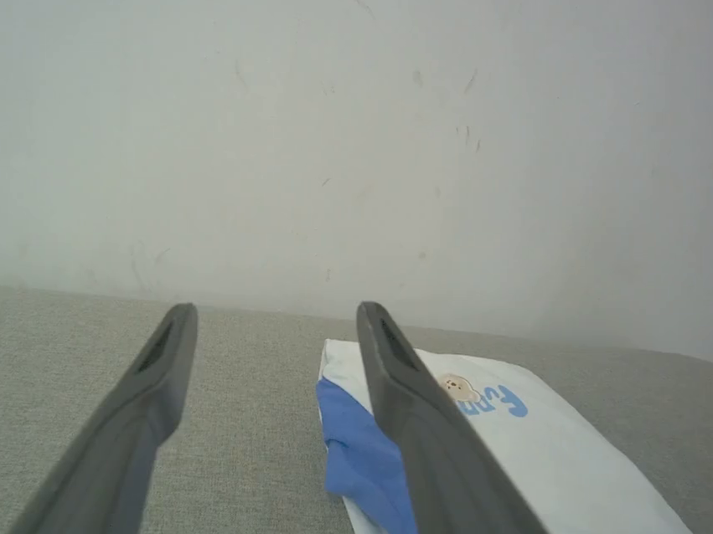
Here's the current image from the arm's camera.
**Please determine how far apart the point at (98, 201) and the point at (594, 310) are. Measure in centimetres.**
72.6

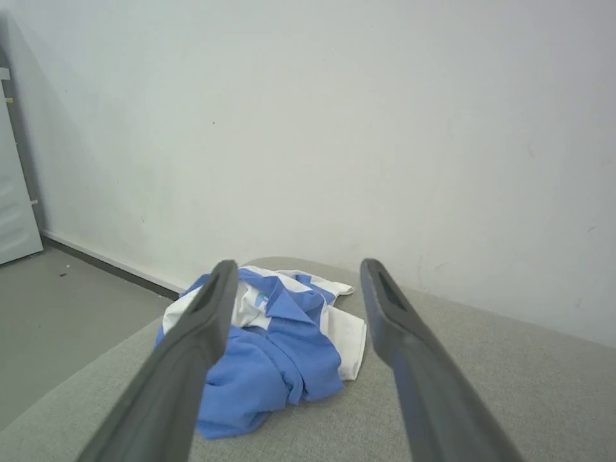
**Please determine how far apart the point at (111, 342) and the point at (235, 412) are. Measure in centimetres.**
90.8

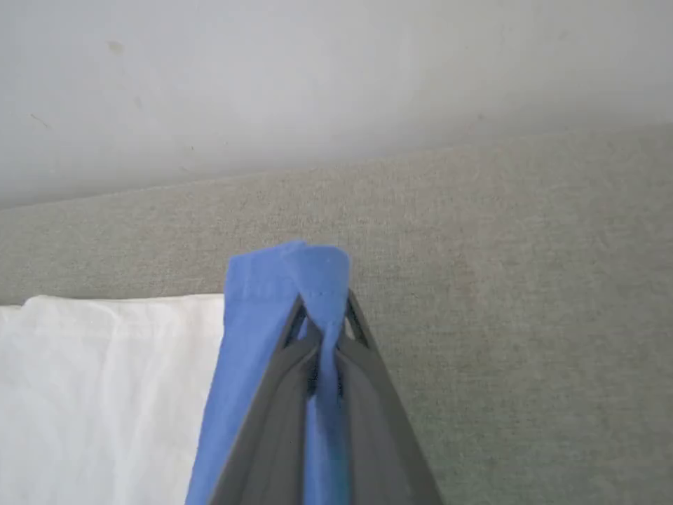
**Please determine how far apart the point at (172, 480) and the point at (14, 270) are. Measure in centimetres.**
20.2

